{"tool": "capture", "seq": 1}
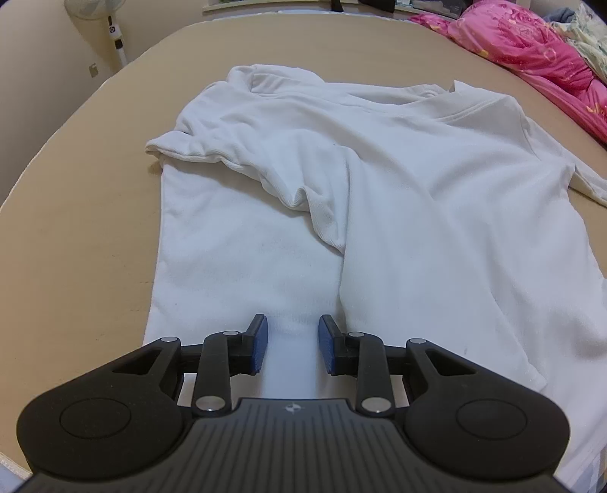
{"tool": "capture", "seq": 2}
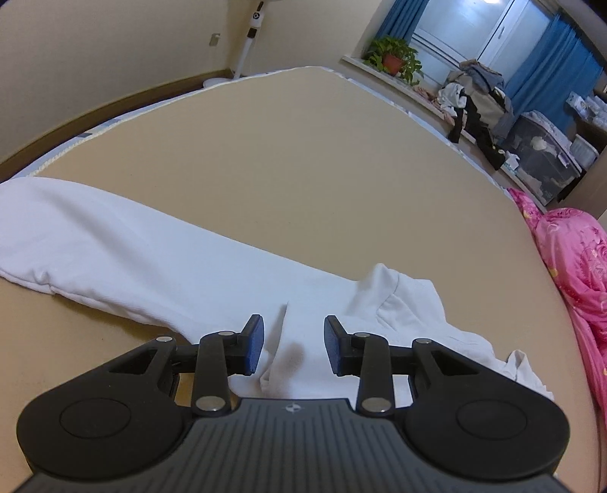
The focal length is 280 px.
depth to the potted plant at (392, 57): 1.57 m
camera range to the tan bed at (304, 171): 0.41 m
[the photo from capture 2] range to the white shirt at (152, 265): 0.22 m
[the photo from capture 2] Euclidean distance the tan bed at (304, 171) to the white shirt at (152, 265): 0.27 m
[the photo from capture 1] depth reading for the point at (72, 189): 0.25 m
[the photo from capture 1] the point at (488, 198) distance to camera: 0.20 m
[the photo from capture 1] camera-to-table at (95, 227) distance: 0.22 m
